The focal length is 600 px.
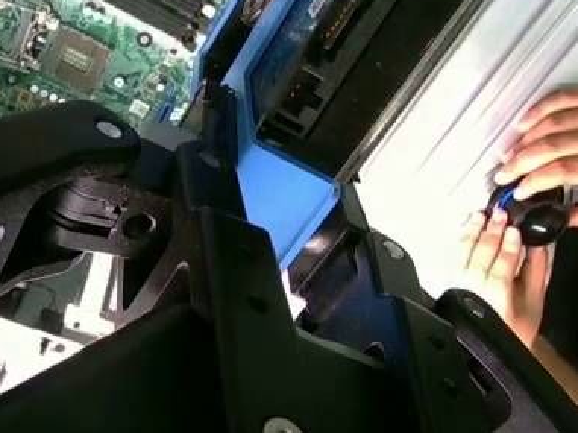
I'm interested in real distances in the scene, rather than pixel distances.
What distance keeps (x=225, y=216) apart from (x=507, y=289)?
1.536 feet

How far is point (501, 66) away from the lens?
48.5 cm

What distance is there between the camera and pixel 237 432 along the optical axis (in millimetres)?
64

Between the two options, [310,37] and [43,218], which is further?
[310,37]

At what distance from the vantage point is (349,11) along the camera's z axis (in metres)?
0.125

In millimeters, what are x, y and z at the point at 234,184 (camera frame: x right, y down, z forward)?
(-10, -6, 114)

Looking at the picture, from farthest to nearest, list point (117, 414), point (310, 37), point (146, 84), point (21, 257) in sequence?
point (146, 84) > point (310, 37) > point (21, 257) > point (117, 414)

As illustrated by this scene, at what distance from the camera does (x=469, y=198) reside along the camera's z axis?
1.809 ft

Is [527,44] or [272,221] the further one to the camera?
[527,44]

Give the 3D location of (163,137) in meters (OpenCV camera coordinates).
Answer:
(-0.027, -0.017, 0.125)

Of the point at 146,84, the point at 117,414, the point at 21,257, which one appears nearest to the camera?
the point at 117,414

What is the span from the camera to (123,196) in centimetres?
10.6

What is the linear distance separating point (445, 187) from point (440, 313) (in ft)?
1.431

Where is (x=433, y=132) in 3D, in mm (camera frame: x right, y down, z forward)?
(120, -70, 513)

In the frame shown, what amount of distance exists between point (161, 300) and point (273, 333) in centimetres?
2.7

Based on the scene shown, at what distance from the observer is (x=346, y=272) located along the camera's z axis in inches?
4.99

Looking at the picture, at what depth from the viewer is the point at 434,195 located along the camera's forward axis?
0.547 m

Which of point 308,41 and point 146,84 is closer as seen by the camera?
point 308,41

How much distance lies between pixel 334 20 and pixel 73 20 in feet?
1.133

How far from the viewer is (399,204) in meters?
0.549

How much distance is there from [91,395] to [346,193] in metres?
0.087

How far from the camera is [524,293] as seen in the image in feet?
1.764

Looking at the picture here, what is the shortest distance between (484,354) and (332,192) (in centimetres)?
4.7
